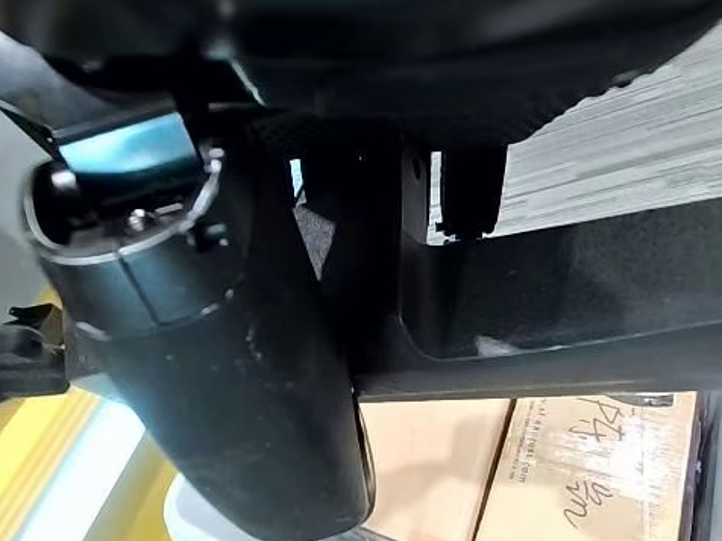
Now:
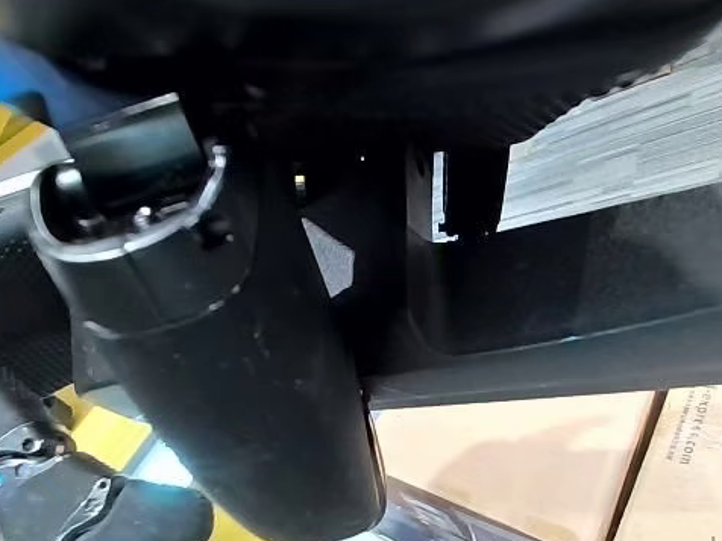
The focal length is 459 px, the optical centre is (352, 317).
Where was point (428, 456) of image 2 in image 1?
hidden
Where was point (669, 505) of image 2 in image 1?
[512, 517]
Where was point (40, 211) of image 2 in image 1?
on the gripper
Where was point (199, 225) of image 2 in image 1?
on the gripper
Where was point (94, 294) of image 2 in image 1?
on the gripper
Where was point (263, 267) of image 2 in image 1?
on the gripper
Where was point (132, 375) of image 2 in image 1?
on the gripper
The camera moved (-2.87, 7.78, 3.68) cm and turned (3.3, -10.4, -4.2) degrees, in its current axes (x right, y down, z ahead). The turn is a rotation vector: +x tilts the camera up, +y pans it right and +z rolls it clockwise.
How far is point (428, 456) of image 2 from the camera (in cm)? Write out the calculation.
Match in image 1: hidden, so can't triangulate
Depth by eye ≈ 50.6 cm
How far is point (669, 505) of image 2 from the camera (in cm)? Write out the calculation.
Match in image 1: (512, 517)
Lens distortion: small
With the camera's turn undone = (512, 517) rotated by (-3.3, 10.4, 4.2) degrees = (601, 584)
Parallax in y = 584 - 505 = 79 px
Pixels from centre = 584 - 317 = 267 px
Depth = (focal length * move down - pixels from centre * move ahead) / parallax = (459 * 7.78 - 267 * 3.68) / 79 = (3571.02 - 982.56) / 79 = 2588.46 / 79 = 32.8 cm
